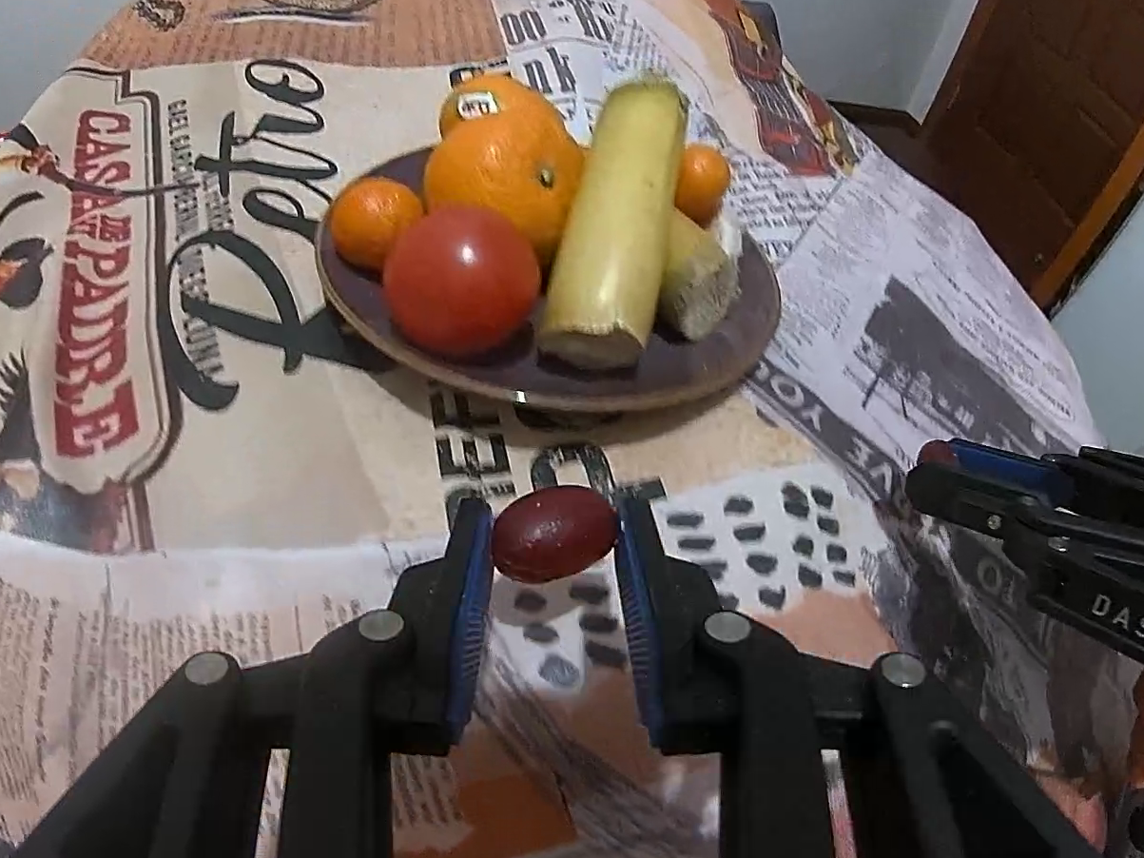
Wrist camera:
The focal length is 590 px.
How wide should I open the fingers to get around the tomato at (458, 275)?
Answer: 1.9 inches.
Given the brown oval plate and the tomato at (458, 275), return the one closer to the camera.
Answer: The tomato.
